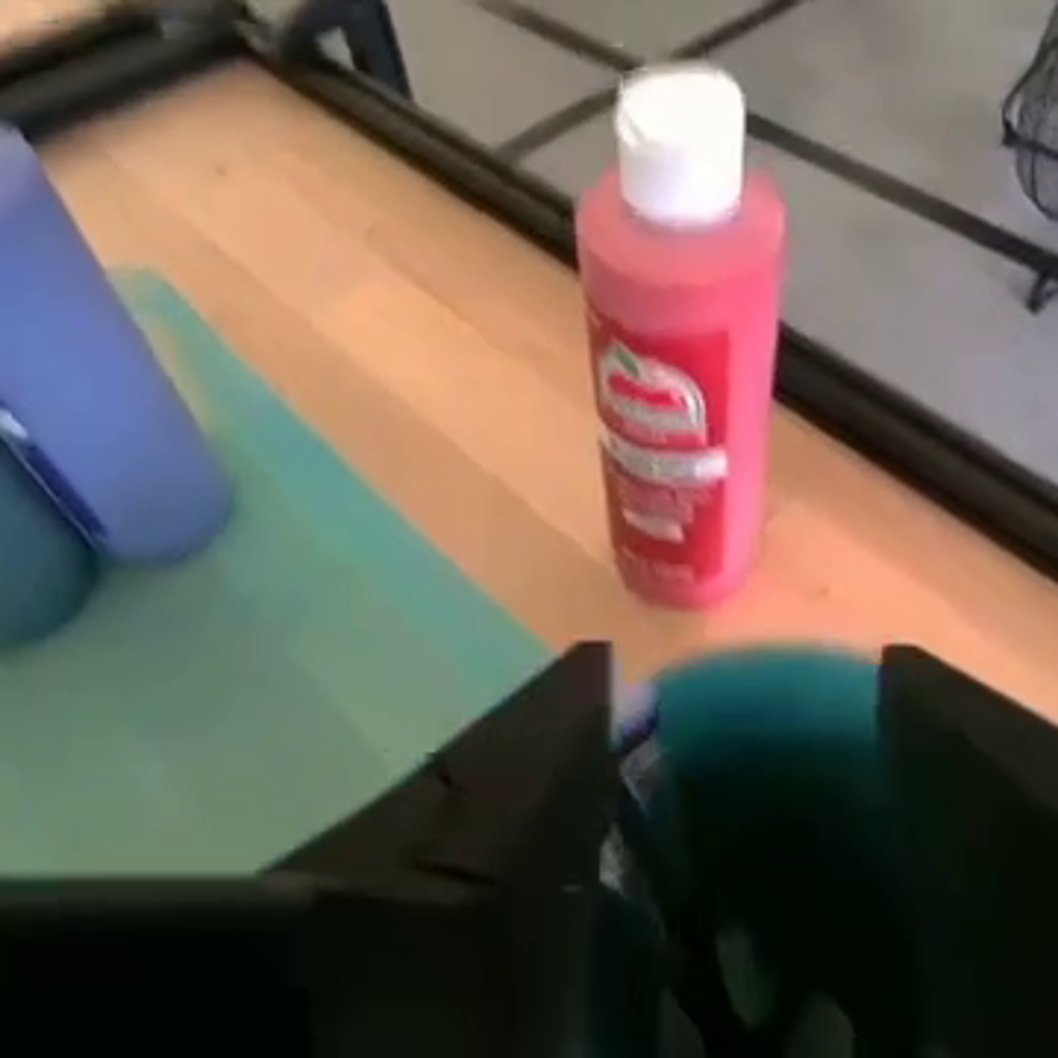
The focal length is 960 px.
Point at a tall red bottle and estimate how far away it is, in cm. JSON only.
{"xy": [683, 351], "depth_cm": 22.4}
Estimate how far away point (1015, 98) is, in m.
1.856
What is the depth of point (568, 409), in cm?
37.0
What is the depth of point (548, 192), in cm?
42.3
